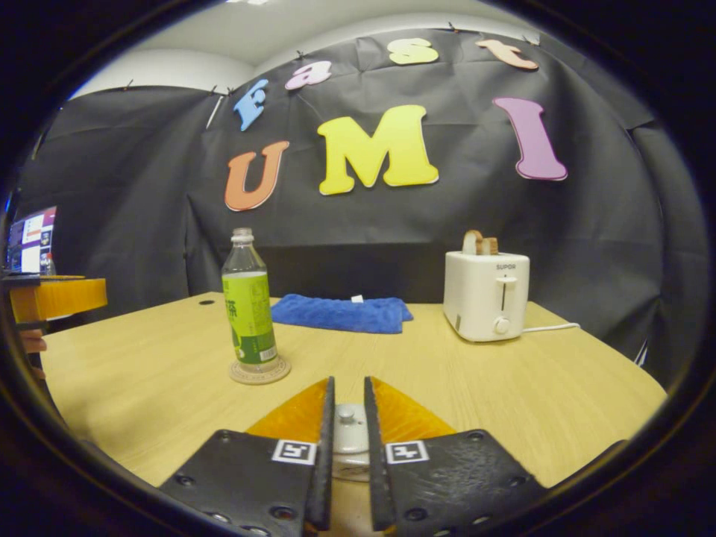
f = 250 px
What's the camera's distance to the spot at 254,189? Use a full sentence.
The spot at 254,189 lies at roughly 90.4 cm from the camera.

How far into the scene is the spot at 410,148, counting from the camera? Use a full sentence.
The distance from the camera to the spot at 410,148 is 64.1 cm.

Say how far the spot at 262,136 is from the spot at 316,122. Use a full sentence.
The estimated distance from the spot at 316,122 to the spot at 262,136 is 29.2 cm.

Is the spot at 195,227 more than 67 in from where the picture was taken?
No

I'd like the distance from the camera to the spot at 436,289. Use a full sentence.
Looking through the camera, the spot at 436,289 is about 67.3 cm away.

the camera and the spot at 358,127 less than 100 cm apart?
Yes

